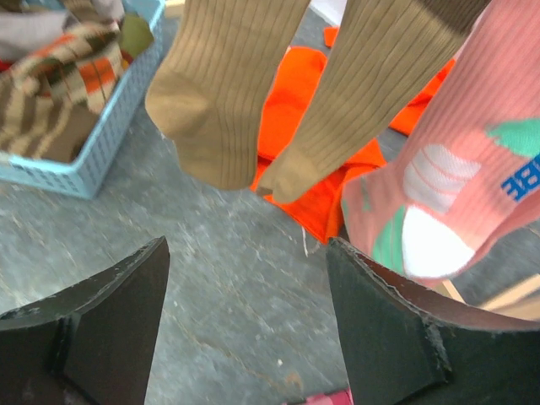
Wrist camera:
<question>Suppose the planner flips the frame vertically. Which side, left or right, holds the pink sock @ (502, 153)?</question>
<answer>right</answer>
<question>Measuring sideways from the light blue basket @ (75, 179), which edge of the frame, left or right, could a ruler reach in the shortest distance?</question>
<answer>left</answer>
